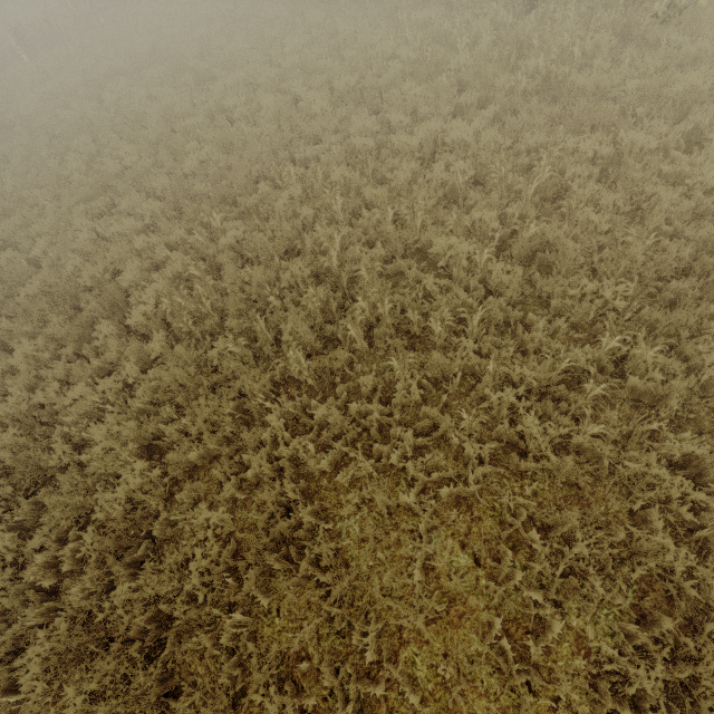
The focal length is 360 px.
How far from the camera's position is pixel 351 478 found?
448 centimetres

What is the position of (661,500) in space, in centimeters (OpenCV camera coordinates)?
(310, 146, 364)

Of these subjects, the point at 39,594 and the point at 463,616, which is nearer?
the point at 463,616

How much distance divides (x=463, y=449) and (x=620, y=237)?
3.69m

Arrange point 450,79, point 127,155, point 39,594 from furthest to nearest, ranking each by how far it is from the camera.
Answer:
point 127,155 > point 450,79 > point 39,594

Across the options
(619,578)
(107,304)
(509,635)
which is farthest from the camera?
(107,304)

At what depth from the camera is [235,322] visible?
18.1 feet

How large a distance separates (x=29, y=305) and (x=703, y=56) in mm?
13671

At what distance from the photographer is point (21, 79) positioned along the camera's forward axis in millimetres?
18594

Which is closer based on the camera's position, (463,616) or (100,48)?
(463,616)

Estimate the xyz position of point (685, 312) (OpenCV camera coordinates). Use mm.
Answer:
(3631, -487, 3945)

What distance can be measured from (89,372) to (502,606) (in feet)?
23.0

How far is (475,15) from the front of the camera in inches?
392

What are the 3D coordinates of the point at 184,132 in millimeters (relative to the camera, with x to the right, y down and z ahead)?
(-5073, -6617, 10508)

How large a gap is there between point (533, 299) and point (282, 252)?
431cm

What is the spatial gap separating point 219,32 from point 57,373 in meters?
15.4

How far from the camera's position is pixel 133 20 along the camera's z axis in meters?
20.0

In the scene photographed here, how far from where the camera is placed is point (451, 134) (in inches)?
279

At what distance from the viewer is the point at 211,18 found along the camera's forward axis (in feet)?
50.6

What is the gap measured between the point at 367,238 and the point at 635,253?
12.9 feet

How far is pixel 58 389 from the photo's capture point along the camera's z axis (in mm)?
6145

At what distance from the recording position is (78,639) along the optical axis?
3.90 metres

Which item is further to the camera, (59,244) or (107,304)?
(59,244)
